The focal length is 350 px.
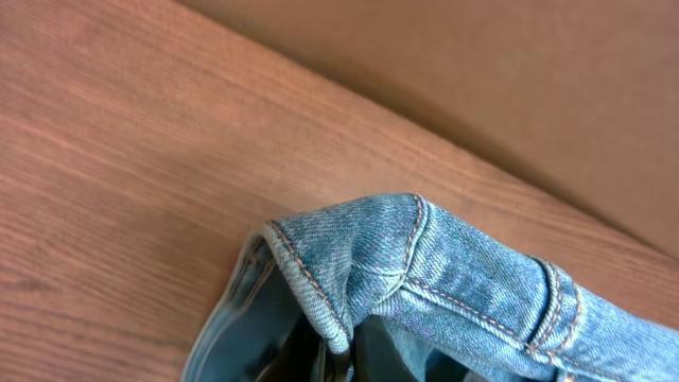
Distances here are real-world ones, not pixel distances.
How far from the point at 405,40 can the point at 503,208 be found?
7.66 inches

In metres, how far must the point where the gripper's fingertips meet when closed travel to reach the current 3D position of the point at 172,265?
0.213

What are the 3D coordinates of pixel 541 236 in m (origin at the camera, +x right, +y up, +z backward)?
(0.206, -0.045, -0.351)

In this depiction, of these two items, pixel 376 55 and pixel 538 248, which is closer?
pixel 376 55

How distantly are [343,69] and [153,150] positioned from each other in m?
0.183

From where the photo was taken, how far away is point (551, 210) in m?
0.362

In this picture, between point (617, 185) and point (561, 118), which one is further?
point (617, 185)

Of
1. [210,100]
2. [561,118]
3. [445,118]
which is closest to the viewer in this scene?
[561,118]

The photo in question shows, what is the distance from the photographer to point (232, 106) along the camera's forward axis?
12.05 inches

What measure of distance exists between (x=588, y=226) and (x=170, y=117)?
0.431 meters

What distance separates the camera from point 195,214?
277mm

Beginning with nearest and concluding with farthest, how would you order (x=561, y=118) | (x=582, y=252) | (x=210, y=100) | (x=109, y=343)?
(x=109, y=343) < (x=561, y=118) < (x=210, y=100) < (x=582, y=252)

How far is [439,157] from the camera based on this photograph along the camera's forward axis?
1.128ft

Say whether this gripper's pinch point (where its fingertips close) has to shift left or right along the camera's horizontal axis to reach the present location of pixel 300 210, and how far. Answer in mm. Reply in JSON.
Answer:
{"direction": "left", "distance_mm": 34}

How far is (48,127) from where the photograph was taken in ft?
0.873

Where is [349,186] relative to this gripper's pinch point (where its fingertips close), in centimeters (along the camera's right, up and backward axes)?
(0.9, 3.9, -21.9)

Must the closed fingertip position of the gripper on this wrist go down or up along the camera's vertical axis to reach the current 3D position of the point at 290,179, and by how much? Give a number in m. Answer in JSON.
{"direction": "up", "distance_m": 0.044}

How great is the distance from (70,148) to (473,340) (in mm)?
308

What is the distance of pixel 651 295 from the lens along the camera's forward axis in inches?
14.47

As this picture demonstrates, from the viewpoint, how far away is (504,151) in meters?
0.331

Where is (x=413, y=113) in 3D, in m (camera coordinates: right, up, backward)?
(0.071, 0.078, -0.340)

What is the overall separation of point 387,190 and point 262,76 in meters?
0.157

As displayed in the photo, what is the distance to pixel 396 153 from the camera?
0.333 m

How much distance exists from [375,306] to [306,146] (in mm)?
220

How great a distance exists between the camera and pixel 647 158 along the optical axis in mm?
264

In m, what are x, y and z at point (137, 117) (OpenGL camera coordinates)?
(-0.169, 0.062, -0.284)

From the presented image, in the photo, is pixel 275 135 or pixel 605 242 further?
pixel 605 242
